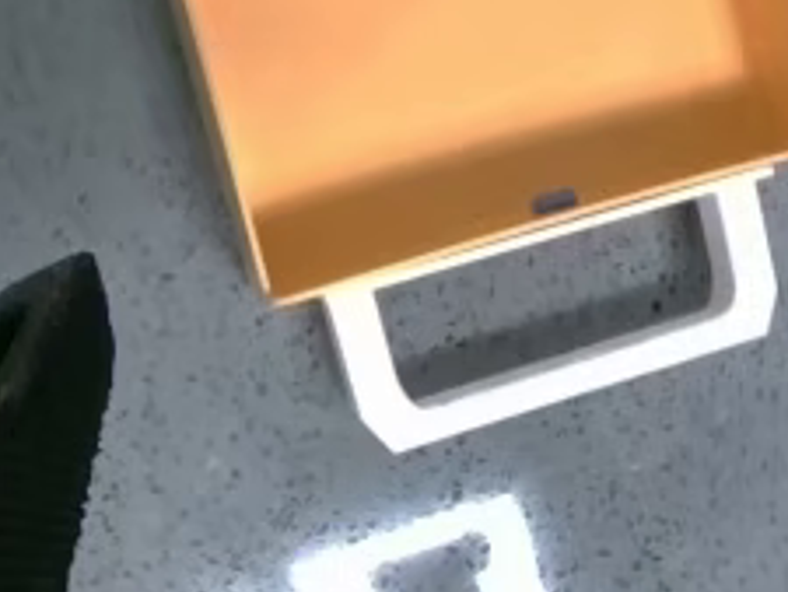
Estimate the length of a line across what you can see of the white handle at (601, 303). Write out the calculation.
True size ≈ 14.6 cm
Opposite edges: (349, 377), (770, 255)
Size in the image = √((770 − 349)² + (377 − 255)²) = 438 px
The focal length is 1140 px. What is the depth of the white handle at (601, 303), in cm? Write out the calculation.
Depth = focal length × true size / size in the image = 1140 × 14.6 / 438 = 38.0 cm
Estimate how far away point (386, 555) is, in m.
0.387
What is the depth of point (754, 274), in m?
0.376
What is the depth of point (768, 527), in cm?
42.2
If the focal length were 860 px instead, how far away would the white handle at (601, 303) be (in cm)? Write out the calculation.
Depth = focal length × true size / size in the image = 860 × 14.6 / 438 = 28.7 cm
